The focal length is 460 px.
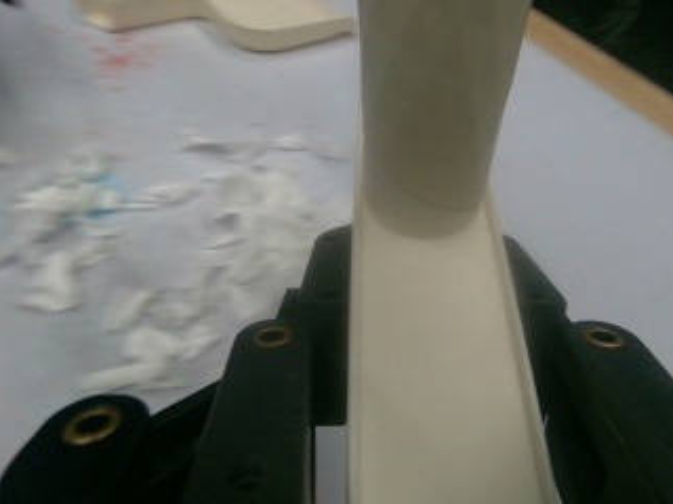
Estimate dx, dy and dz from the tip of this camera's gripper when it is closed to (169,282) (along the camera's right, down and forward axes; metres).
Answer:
(-0.097, 0.008, 0.112)

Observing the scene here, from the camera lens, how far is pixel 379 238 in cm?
9.1

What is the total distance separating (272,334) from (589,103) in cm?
37.0

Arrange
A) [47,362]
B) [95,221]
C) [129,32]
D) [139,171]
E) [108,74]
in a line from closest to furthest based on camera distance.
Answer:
[47,362] < [95,221] < [139,171] < [108,74] < [129,32]

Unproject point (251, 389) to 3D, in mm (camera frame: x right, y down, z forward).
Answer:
(-11, 18, 62)

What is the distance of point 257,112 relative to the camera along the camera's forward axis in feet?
1.009

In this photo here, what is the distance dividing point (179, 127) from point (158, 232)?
8.5 centimetres

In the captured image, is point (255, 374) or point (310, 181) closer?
point (255, 374)

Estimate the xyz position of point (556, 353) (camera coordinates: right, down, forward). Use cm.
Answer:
(3.6, 1.7, 7.2)

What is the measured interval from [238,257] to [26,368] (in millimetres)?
97

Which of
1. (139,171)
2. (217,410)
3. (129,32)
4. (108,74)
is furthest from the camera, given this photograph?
(129,32)

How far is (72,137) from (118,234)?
8.4 centimetres

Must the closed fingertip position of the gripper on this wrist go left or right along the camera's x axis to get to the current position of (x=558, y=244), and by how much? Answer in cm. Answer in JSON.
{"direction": "right", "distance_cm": 11.1}

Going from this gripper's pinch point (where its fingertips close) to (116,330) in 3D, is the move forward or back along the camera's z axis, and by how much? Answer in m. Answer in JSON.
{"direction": "forward", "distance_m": 0.096}

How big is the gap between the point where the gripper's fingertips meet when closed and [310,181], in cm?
16.9

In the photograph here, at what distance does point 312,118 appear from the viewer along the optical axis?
308 mm

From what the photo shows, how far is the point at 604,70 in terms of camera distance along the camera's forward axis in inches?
16.16

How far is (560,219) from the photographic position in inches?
10.55

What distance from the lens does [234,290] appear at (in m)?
0.222

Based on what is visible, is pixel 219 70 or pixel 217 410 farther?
pixel 219 70

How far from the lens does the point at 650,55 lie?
1.540 metres

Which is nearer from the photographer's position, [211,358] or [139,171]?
[211,358]

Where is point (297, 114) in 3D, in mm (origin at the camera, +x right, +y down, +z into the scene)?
(-25, -92, 309)

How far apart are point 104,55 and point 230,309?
9.09 inches

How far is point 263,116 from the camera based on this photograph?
30.5cm

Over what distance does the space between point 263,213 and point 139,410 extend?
0.635 feet

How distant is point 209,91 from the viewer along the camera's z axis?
0.317 meters
